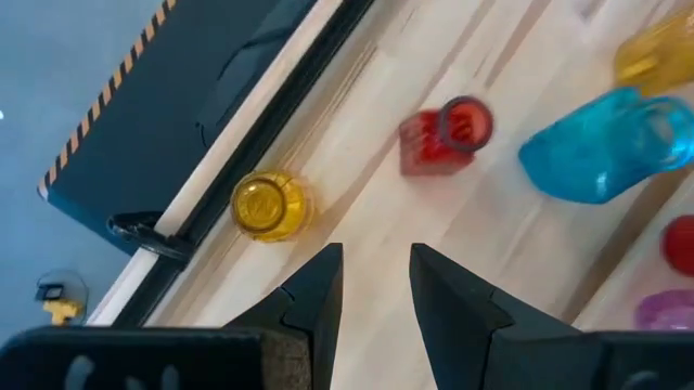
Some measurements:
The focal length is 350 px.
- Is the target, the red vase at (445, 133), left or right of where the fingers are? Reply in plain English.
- Looks like right.
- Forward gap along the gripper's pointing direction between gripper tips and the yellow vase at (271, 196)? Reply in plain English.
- It's 11.6 cm.
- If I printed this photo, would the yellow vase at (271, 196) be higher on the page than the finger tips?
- Yes.
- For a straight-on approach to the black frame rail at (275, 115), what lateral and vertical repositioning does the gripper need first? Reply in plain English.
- Jog 8.0 cm to the left and 1.6 cm up.
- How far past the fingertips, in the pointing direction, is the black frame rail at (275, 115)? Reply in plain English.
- 24.0 cm along the approach axis.
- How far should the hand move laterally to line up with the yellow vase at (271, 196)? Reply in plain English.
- Estimate: 6.0 cm to the left.
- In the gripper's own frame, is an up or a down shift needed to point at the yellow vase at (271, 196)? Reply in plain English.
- In the end effector's frame, the vertical direction toward the yellow vase at (271, 196) is down.
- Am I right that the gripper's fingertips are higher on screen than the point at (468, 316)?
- Yes.
